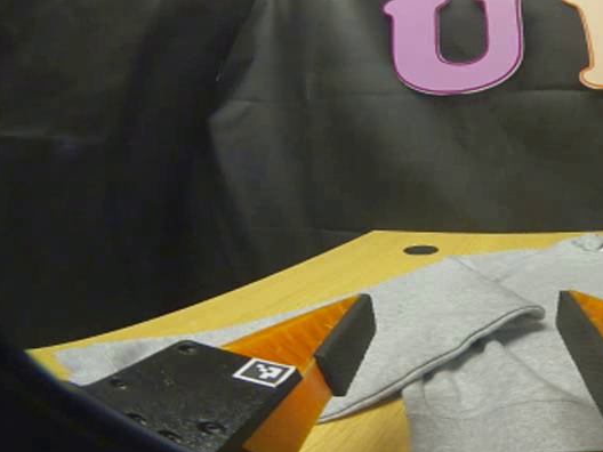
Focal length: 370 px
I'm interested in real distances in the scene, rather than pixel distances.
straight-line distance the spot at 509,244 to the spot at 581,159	214 millimetres.
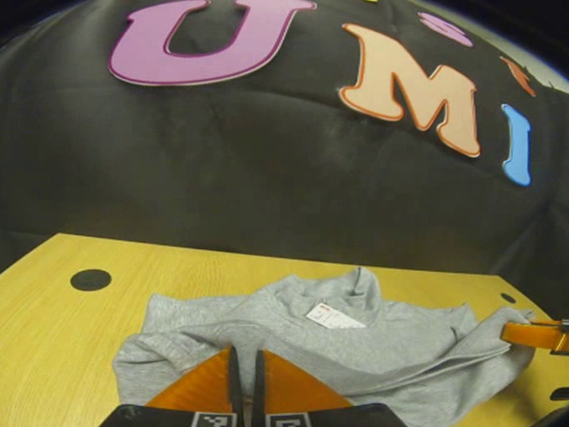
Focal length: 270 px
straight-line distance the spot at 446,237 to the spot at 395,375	414 millimetres.
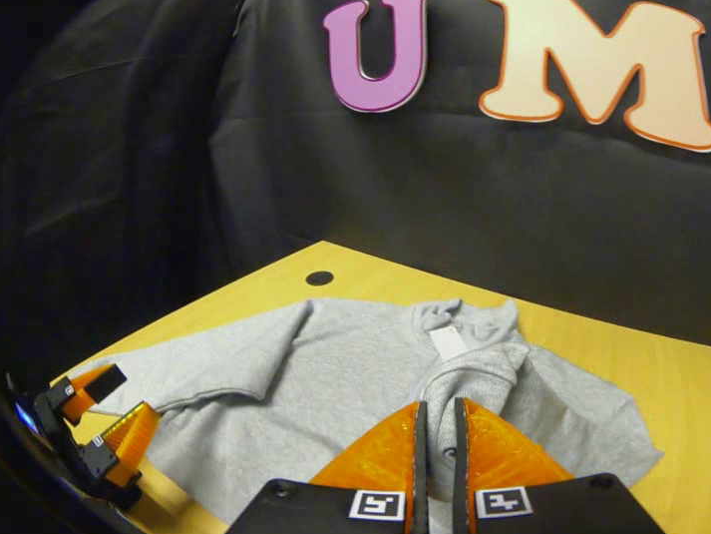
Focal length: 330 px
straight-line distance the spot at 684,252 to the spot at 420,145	478 millimetres.
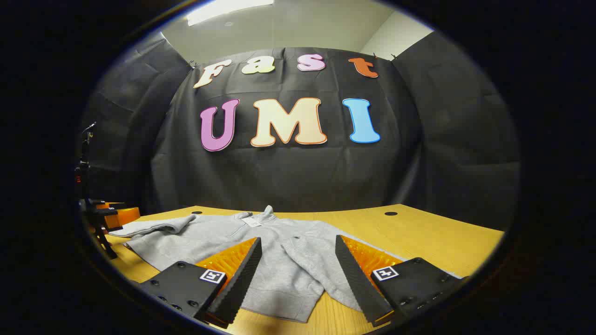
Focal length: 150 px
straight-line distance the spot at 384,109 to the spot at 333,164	470 millimetres.
